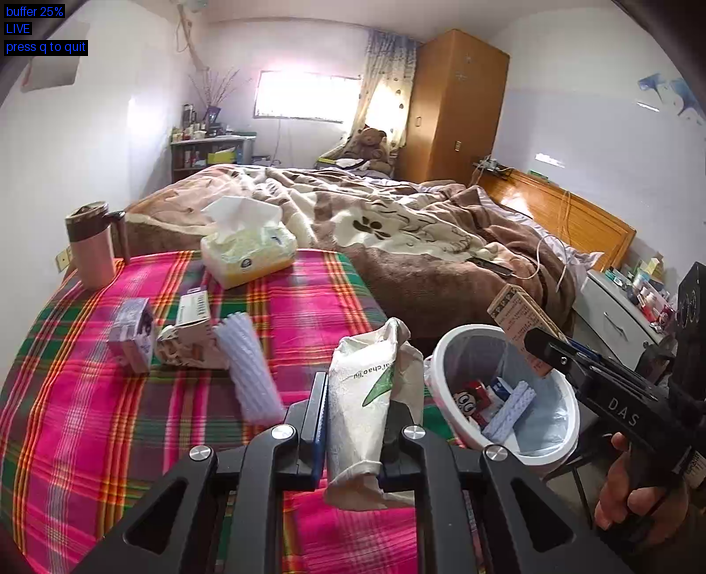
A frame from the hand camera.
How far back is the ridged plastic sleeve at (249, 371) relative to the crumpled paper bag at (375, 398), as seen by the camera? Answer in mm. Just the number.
129
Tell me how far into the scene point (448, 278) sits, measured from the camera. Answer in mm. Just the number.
674
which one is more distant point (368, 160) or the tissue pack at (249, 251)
point (368, 160)
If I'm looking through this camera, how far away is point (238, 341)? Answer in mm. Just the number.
236
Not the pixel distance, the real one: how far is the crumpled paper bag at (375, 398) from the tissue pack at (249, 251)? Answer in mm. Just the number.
338
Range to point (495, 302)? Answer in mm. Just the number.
190
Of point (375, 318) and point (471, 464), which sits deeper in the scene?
point (375, 318)
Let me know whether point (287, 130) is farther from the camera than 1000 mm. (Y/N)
Y
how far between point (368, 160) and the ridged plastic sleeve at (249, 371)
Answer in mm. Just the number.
2560
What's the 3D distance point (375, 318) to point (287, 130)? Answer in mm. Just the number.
2627
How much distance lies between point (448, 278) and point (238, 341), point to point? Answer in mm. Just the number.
578
